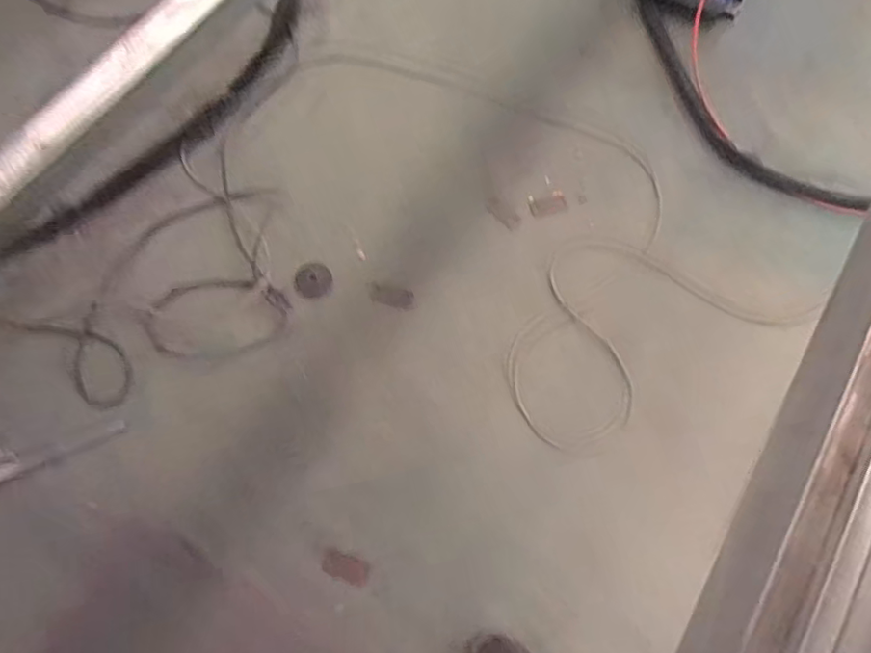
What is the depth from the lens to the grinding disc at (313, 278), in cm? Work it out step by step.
Edges: (293, 281), (333, 281)
Physical span across the view ≈ 9.1 cm
Span in the image = 333 - 293 = 40 px
Focal length ≈ 580 px
Depth = focal length * physical span / span in the image = 580 * 9.1 / 40 = 131.9 cm
